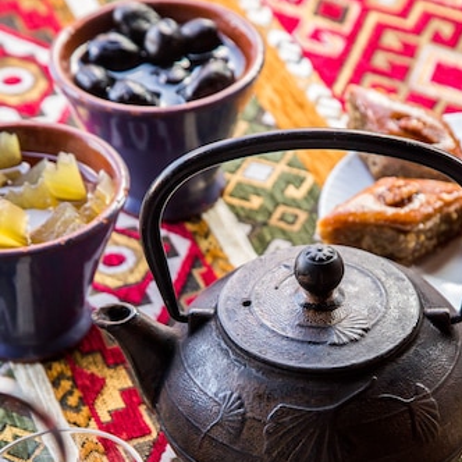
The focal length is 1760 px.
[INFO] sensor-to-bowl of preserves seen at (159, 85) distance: 904 mm
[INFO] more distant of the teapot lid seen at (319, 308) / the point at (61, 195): The point at (61, 195)
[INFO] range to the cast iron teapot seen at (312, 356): 686 mm
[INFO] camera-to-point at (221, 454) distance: 701 mm
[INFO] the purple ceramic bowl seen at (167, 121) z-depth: 877 mm
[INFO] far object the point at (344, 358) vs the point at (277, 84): The point at (277, 84)
